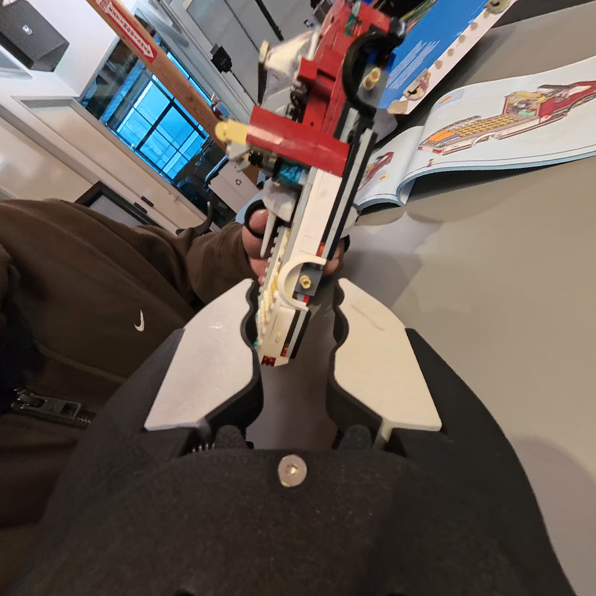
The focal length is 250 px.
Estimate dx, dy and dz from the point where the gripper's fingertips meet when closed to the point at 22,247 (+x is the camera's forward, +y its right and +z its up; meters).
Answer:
(0.094, -0.262, 0.040)

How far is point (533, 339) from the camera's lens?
13.6 centimetres

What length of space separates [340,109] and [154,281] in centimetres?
31.4

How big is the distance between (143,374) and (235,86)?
6005mm

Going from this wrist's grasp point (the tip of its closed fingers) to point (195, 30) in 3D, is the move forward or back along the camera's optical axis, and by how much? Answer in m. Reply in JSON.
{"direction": "forward", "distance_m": 3.875}

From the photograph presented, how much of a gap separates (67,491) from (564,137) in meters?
0.32

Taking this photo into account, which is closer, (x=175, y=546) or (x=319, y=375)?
(x=175, y=546)

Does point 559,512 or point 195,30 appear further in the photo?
point 195,30

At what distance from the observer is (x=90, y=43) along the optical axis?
2.93m

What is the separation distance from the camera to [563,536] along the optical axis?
96 mm

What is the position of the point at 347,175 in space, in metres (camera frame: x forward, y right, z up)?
(0.126, 0.025, 0.062)

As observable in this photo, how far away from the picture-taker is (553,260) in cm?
15.0

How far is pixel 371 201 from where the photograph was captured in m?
0.28

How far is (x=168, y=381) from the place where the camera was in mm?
73

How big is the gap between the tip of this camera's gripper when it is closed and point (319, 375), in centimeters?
10.6

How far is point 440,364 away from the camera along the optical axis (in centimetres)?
7.8

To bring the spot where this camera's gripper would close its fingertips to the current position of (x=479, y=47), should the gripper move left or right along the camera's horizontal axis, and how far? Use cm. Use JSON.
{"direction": "right", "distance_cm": 26.0}

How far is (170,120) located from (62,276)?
17.628 ft

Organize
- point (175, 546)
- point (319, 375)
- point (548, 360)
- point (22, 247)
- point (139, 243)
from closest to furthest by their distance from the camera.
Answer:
1. point (175, 546)
2. point (548, 360)
3. point (319, 375)
4. point (22, 247)
5. point (139, 243)

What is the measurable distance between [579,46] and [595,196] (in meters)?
0.20

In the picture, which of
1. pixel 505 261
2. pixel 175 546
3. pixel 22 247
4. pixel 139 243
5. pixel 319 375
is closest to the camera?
pixel 175 546

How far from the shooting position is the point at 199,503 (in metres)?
0.04

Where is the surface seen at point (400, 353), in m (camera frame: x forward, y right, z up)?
(0.082, 0.033, -0.018)

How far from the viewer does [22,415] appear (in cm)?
18.6

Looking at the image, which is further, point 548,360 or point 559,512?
point 548,360

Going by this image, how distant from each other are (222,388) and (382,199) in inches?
10.59

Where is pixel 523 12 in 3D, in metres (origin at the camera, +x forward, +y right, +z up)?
(0.332, 0.300, 0.380)
